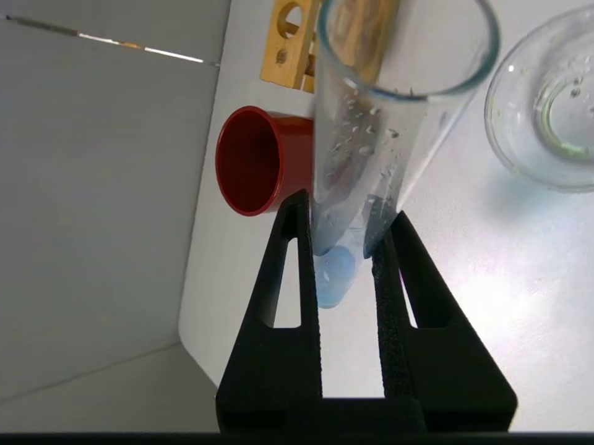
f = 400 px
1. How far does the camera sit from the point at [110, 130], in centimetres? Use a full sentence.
The point at [110, 130] has a depth from the camera of 41.4 centimetres.
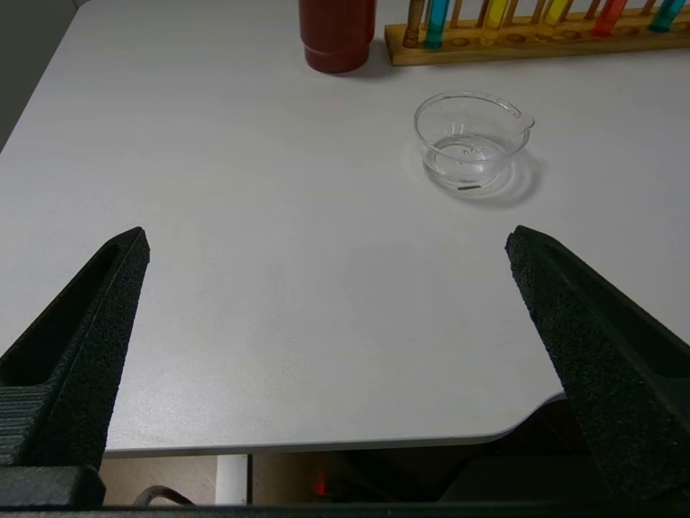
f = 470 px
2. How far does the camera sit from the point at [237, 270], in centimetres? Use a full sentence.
The point at [237, 270] has a depth from the camera of 33.3 centimetres.
